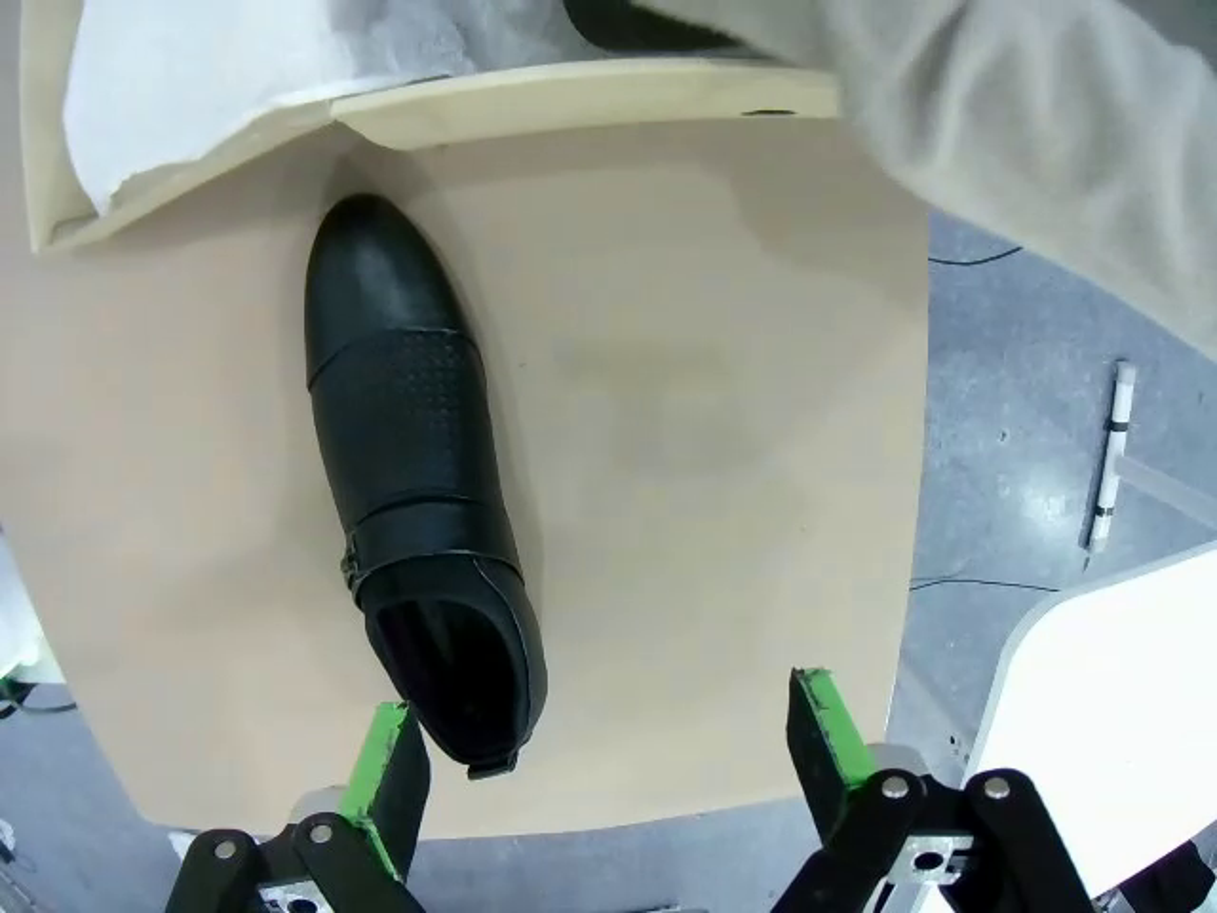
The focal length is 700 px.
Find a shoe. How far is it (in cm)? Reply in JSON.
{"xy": [394, 362], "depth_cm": 28.4}
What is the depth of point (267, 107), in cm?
19.0
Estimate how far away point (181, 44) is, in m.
0.209
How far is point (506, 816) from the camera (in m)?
0.439
